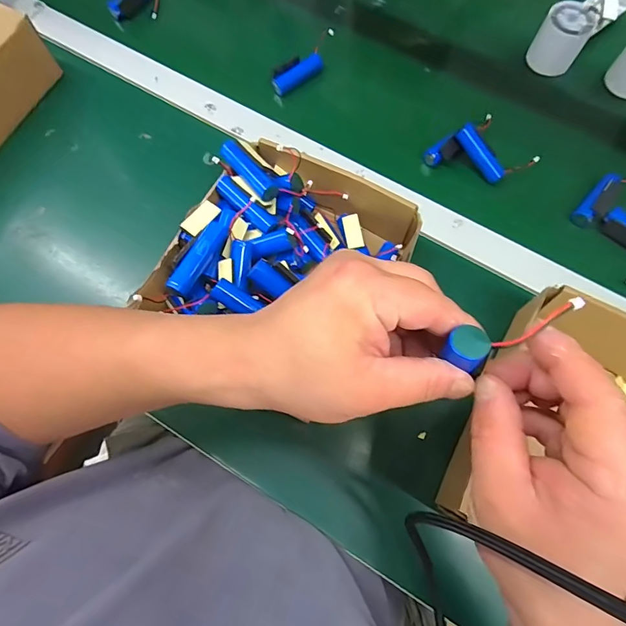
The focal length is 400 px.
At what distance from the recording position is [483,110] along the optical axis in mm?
919

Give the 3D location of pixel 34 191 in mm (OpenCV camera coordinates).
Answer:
(-306, -134, 443)

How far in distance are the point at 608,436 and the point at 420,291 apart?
8.7 cm

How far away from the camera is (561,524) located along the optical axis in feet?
0.494

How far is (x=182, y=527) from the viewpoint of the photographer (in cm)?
25.0

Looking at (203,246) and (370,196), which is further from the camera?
(370,196)

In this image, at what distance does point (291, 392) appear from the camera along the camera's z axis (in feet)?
0.597

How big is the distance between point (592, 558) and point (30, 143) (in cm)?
59.6

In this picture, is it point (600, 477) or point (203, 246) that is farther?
point (203, 246)

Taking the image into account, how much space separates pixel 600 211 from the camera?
1.365ft

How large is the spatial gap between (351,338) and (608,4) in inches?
21.28

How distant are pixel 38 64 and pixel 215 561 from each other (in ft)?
1.772

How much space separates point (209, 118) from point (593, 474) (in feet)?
1.571

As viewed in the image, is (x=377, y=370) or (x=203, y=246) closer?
(x=377, y=370)

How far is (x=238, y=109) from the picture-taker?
1.548ft

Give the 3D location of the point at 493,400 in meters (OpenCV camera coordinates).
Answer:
(0.083, 0.040, 0.185)

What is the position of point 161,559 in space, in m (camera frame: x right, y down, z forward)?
(-0.082, 0.134, 0.220)

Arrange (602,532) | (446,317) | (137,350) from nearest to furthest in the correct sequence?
1. (602,532)
2. (446,317)
3. (137,350)

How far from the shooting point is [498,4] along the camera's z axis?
77.4 cm

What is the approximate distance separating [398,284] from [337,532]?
273 mm

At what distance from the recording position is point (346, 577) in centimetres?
29.4

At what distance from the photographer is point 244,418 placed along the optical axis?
0.374 metres

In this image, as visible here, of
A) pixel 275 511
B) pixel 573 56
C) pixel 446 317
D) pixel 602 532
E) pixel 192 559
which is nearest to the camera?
pixel 602 532
